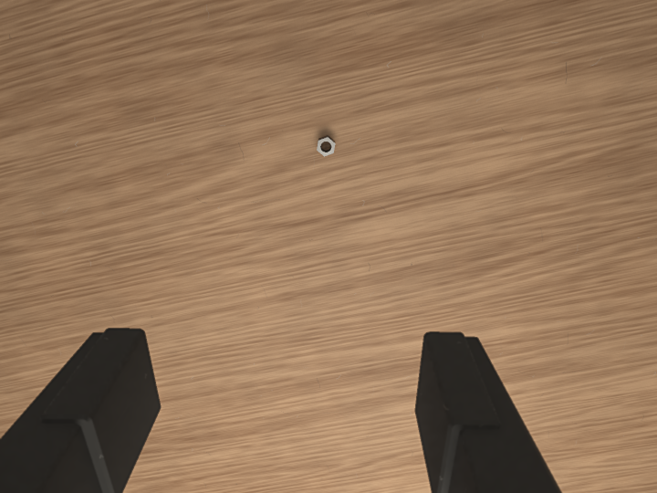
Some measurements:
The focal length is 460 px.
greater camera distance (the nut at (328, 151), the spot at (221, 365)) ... the spot at (221, 365)
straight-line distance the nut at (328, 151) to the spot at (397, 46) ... 3.4 inches
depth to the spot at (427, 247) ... 15.2 inches
